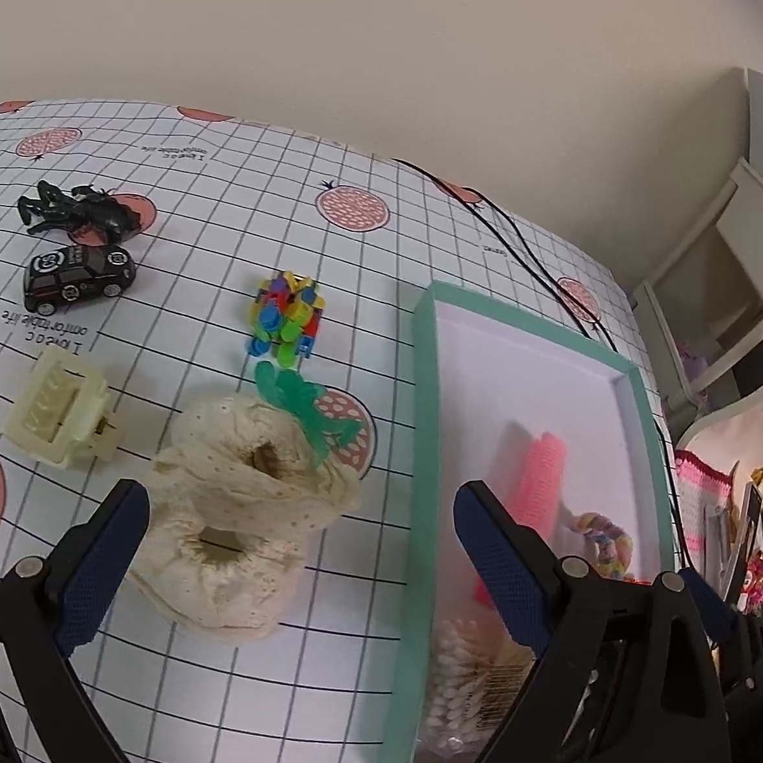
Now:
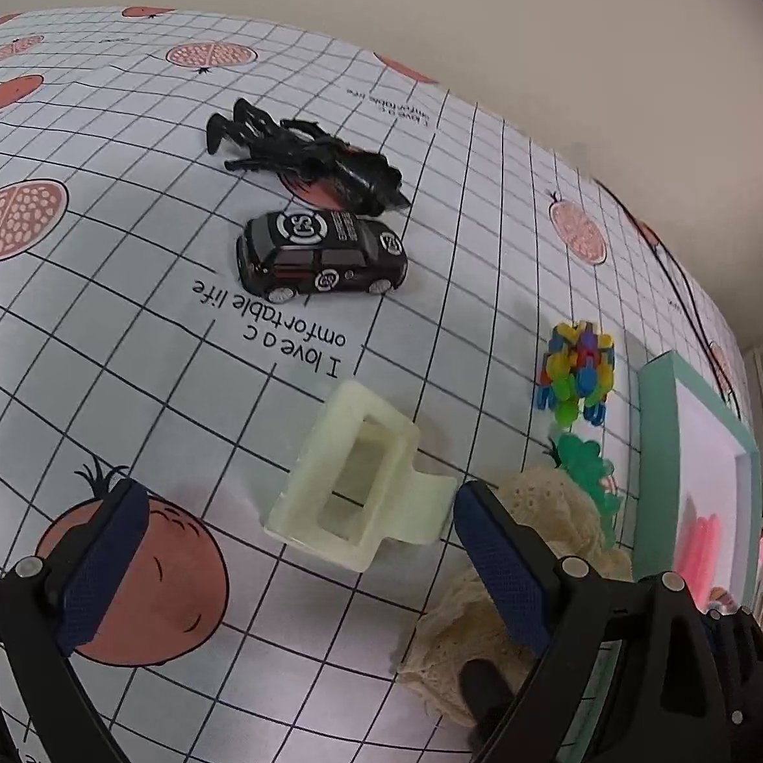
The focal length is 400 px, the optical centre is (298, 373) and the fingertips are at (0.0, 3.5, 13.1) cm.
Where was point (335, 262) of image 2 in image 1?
[69, 279]
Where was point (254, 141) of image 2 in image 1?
[45, 210]
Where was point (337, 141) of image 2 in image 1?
[98, 196]
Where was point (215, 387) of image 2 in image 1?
[7, 371]
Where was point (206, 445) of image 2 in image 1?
out of view
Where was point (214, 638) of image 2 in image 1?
out of view
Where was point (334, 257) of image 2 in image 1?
[68, 276]
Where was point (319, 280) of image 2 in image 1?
[65, 294]
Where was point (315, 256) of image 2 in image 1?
[55, 279]
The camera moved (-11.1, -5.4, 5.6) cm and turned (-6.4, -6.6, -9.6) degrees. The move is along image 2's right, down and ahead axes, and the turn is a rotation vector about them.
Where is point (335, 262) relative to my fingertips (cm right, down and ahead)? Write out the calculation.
In image 1: (69, 279)
Lens distortion: too large to triangulate
Depth ≈ 15.0 cm
Right of the camera = (x − centre x) × depth / focal length = (335 − 298) × 15.0 / 400 = 1.4 cm
Down from the camera = (y − centre y) × depth / focal length = (262 − 373) × 15.0 / 400 = -4.2 cm
From the fingertips = (right, down, depth) − fingertips = (1.4, -4.2, 15.0) − (0.0, 3.5, 13.1) = (1.4, -7.7, 1.9) cm
Between the fingers? no
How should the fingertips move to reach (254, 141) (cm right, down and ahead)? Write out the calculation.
In image 1: (45, 210)
Lens distortion: too large to triangulate
Depth ≈ 17.6 cm
Right of the camera ≈ -2.2 cm
Down from the camera ≈ -11.7 cm
From the fingertips = (right, down, depth) − fingertips = (-2.2, -11.7, 17.6) − (0.0, 3.5, 13.1) = (-2.2, -15.2, 4.5) cm
Between the fingers? no
